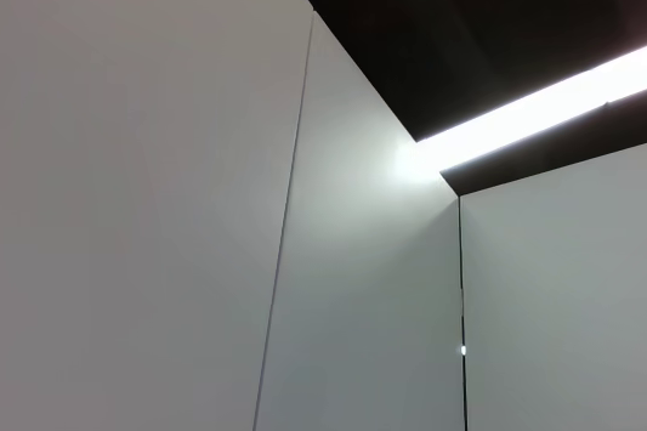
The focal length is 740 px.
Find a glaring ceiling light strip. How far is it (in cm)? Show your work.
Pixel: (591, 86)
Endpoints: (568, 79), (582, 114)
Size in pixels = √((582 − 568)² + (114 − 79)²) = 38 px
Physical size ≈ 14.6 cm
Distance = focal length × physical size ÷ size in pixels = 740 × 14.6 ÷ 38 = 284.3 cm
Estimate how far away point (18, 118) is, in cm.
47.5
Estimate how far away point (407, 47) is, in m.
2.814
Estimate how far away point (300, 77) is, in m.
0.808
